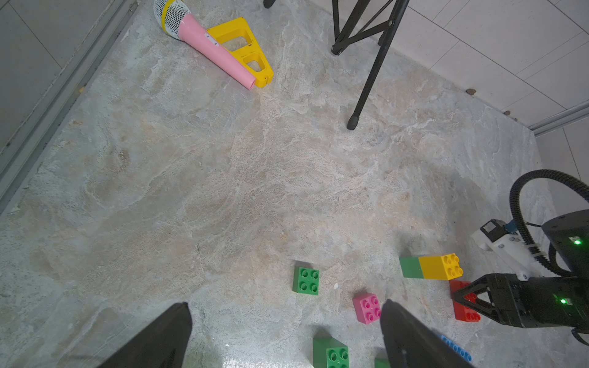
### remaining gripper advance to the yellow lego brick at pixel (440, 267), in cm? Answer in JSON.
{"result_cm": 16.9}

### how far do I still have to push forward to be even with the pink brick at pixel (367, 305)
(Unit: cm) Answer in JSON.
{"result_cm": 13.9}

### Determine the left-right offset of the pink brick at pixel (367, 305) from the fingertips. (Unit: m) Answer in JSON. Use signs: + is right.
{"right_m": 0.121}

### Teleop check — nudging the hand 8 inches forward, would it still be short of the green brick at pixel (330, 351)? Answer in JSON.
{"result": false}

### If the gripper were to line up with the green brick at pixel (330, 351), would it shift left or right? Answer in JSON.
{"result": "right"}

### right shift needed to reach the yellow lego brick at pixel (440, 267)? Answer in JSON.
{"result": true}

